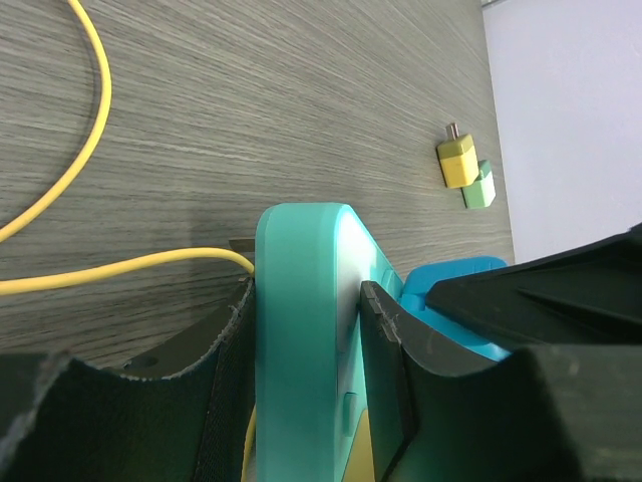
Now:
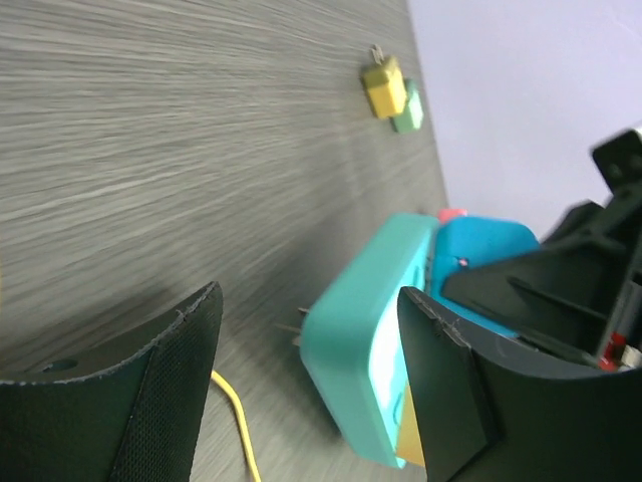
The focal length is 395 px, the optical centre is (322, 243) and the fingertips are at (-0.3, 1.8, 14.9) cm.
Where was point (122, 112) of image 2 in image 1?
[219, 101]
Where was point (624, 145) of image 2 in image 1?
out of view
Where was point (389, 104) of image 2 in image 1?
[460, 176]
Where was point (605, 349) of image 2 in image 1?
out of view
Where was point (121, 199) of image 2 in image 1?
[200, 161]
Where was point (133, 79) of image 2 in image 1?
[235, 83]
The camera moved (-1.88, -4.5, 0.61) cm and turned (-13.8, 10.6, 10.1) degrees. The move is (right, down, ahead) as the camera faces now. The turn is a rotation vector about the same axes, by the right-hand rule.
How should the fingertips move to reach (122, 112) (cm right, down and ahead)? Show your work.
In image 1: (219, 101)
Lens distortion: small
Corrected for the turn = (219, 101) rotated by (13.8, -10.6, -10.1) degrees = (78, -3)
Shift in y = -3 - 112 = -115 px
Pixels from centre = -3 - 243 = -246 px
Depth = (focal length · move down - pixels from centre · move ahead) / shift = (395 · (-4.5) - (-246) · 0.61) / (-115) = (-1777.5 - (-150.06)) / (-115) = -1627.44 / (-115) = 14.2 cm
Right of the camera = (x - centre x) · depth / focal length = (122 - 322) · 14.2 / 395 = -7.2 cm
Down from the camera = (y - centre y) · depth / focal length = (112 - 243) · 14.2 / 395 = -4.7 cm
From the fingertips = (right, down, depth) - fingertips = (-7.2, -4.7, 14.2) - (-0.3, 1.8, 14.9) = (-6.9, -6.5, -0.7) cm
Between the fingers? no
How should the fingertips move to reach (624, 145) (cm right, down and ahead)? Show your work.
In image 1: out of view, so can't triangulate
Depth ≈ 24.3 cm
Right of the camera ≈ 18.9 cm
Down from the camera ≈ -6.1 cm
From the fingertips = (right, down, depth) - fingertips = (18.9, -6.1, 24.3) - (-0.3, 1.8, 14.9) = (19.2, -7.9, 9.4) cm
Between the fingers? no
